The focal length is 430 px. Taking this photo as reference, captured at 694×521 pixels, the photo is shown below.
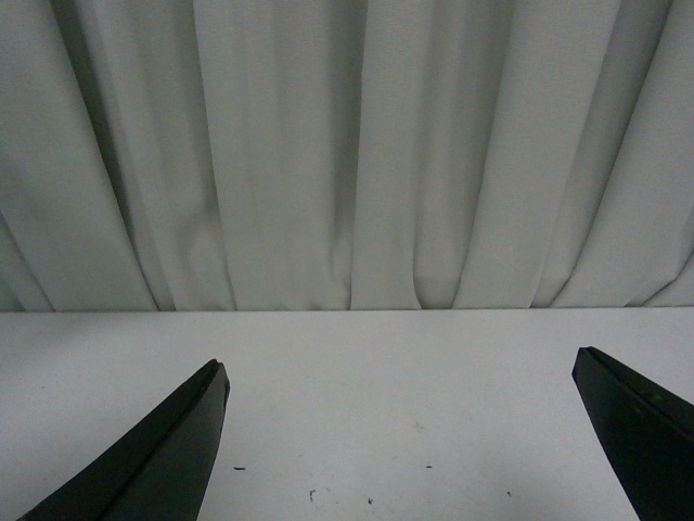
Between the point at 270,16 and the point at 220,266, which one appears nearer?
the point at 270,16

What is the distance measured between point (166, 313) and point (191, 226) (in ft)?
0.424

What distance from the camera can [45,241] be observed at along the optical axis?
463 mm

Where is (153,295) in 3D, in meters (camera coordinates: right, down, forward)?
(-0.238, 0.037, 0.527)

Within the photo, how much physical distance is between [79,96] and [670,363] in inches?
25.47

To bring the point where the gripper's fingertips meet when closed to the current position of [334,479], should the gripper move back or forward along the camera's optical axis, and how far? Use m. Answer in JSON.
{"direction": "forward", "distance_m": 0.246}

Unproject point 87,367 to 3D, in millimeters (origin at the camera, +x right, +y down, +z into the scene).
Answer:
(-276, 108, 454)

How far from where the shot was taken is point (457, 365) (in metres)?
0.458

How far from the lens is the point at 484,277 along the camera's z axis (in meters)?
0.494

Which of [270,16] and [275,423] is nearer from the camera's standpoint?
[270,16]

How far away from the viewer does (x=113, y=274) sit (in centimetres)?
49.4

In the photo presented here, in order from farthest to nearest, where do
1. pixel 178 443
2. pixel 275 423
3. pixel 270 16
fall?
pixel 275 423 → pixel 270 16 → pixel 178 443

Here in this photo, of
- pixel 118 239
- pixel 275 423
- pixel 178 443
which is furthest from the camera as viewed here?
pixel 118 239

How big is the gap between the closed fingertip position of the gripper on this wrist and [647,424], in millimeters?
52

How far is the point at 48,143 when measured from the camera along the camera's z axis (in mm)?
398

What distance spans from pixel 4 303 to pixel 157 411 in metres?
0.588

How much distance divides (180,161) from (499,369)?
386 mm

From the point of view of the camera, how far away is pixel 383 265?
483 mm

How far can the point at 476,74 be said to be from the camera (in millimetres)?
374

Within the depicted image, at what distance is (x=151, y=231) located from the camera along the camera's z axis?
45.6 cm

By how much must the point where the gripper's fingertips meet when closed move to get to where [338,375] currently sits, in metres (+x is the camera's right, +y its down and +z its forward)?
(-0.017, 0.090, 0.345)

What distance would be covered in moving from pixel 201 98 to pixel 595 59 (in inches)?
13.23

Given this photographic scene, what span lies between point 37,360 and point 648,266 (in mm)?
682

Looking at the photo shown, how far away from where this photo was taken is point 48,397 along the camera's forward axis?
0.420 m

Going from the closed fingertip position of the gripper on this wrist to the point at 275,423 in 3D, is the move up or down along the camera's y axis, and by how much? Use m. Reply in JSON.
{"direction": "down", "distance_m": 0.122}

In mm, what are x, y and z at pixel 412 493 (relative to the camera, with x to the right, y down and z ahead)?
(51, 178, 336)

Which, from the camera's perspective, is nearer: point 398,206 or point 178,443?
point 178,443
